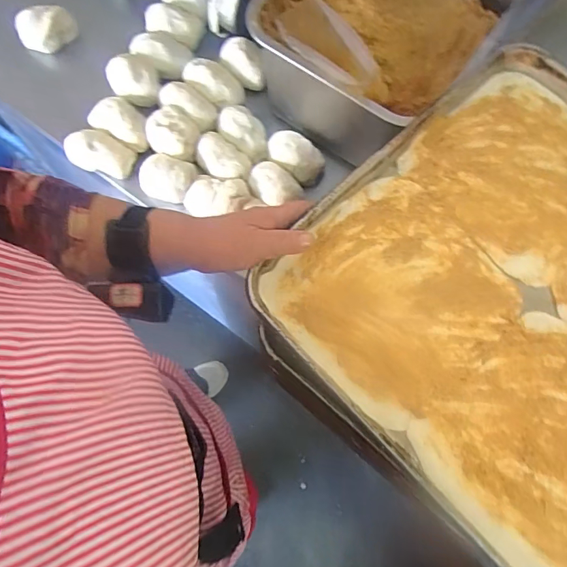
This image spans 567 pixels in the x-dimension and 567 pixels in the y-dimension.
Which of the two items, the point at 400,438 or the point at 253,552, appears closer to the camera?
the point at 400,438

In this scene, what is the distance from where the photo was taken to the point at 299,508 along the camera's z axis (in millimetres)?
1207

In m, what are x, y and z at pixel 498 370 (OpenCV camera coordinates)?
(0.190, 0.078, 0.378)

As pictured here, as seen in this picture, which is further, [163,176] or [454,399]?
[163,176]

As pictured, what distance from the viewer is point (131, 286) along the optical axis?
0.379m

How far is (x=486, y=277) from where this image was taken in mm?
406

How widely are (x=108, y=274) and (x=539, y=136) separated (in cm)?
44.5

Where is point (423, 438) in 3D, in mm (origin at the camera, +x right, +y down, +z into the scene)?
(119, 132, 358)

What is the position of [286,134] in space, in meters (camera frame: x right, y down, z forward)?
(0.004, -0.202, 0.612)

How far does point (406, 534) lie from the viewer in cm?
113.4

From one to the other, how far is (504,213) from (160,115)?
45.4cm

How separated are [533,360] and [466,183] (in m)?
0.179

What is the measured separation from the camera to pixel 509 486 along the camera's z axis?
34.8cm

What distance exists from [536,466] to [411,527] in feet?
3.078

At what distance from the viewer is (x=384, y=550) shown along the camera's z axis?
1132 millimetres

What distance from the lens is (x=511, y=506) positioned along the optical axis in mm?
343

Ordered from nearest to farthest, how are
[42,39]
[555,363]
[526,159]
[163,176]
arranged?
[555,363] < [526,159] < [163,176] < [42,39]

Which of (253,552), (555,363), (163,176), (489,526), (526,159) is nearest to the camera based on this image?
(489,526)

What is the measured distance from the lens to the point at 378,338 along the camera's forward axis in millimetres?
388

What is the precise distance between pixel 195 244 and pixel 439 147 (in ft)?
0.862

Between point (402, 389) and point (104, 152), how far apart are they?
492mm

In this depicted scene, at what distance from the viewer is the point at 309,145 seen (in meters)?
0.619

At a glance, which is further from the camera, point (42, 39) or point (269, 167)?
point (42, 39)
